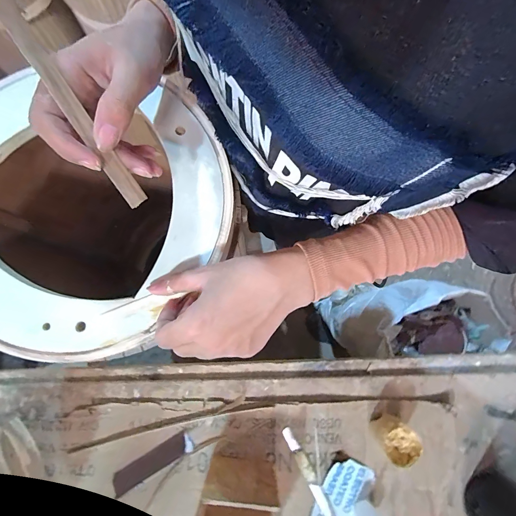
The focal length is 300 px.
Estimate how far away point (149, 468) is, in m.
0.453
